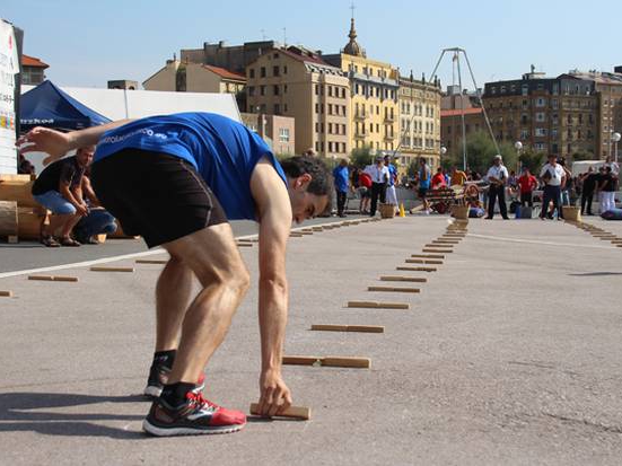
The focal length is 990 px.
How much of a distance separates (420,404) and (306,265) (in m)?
7.46

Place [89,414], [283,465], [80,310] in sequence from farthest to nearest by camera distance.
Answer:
[80,310] → [89,414] → [283,465]

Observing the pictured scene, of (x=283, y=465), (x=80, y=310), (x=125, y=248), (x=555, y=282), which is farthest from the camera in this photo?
(x=125, y=248)

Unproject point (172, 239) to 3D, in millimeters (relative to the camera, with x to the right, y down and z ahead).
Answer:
(-567, 28, 4069)

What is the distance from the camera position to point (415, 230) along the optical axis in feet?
72.0

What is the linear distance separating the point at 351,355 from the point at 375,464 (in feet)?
7.32

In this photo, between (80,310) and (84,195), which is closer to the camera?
(80,310)

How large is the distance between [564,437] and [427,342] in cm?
234

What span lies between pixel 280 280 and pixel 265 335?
24 centimetres

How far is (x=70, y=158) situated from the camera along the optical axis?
15.1 metres

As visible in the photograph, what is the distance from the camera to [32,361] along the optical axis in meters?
5.44

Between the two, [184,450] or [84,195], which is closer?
[184,450]

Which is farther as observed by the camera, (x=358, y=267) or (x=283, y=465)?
(x=358, y=267)

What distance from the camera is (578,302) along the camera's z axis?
8.44 meters

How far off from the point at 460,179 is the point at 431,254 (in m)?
20.2

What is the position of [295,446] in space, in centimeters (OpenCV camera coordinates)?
(-6, 80, 372)

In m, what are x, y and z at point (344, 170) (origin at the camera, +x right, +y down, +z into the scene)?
(1.04, -1.91, 30.65)

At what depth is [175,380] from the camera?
3935mm

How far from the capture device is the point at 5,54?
17.0 m

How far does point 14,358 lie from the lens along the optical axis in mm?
5529

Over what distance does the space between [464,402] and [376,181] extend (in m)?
25.7

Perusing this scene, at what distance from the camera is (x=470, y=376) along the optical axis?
16.7 ft

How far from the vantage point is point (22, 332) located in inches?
256
